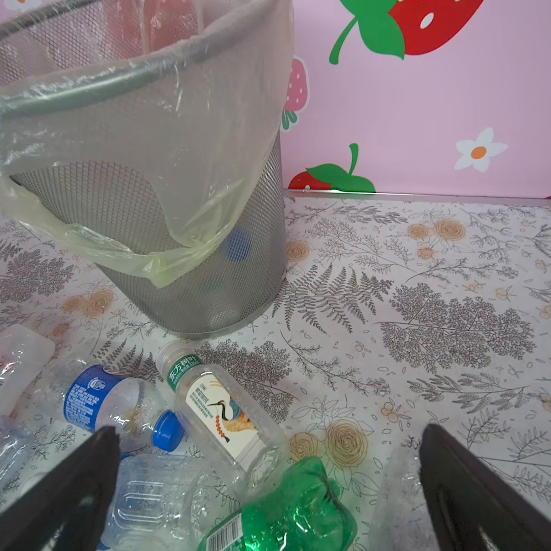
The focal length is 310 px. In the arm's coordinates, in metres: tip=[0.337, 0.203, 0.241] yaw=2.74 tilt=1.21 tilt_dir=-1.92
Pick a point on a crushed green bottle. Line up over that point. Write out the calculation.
Crushed green bottle: at (297, 519)
Going straight down, the gripper lands at: (299, 513)
Offset right in the image ~ -0.002 m
Offset up in the image ~ -0.003 m
Image right, in the arm's axes = (cos(yaw), sin(yaw)) = (cos(2.74), sin(2.74)) = (-0.920, 0.391)
Image up, in the arm's axes = (-sin(yaw), cos(yaw)) = (-0.391, -0.920)
Move = offset right * image right + offset up * image up = -0.002 * (-0.920, 0.391) + (-0.003) * (-0.391, -0.920) = (0.003, 0.002) m
Goal = tip + move = (0.337, 0.203) + (0.003, 0.002) = (0.340, 0.205) m
Distance to move = sqrt(0.003**2 + 0.002**2) = 0.004 m
Lined up before the move (within 0.02 m)? 0.004 < 0.02, so yes
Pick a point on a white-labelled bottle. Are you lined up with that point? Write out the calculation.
White-labelled bottle: at (233, 431)
Going straight down, the gripper lands at: (299, 513)
Offset right in the image ~ -0.050 m
Offset up in the image ~ 0.051 m
Image right, in the arm's axes = (cos(yaw), sin(yaw)) = (cos(2.74), sin(2.74)) = (-0.920, 0.391)
Image up, in the arm's axes = (-sin(yaw), cos(yaw)) = (-0.391, -0.920)
Move = offset right * image right + offset up * image up = -0.050 * (-0.920, 0.391) + 0.051 * (-0.391, -0.920) = (0.026, -0.066) m
Goal = tip + move = (0.337, 0.203) + (0.026, -0.066) = (0.363, 0.137) m
Distance to move = sqrt(0.026**2 + (-0.066)**2) = 0.071 m
Lined up (within 0.02 m)? 0.071 >= 0.02, so no
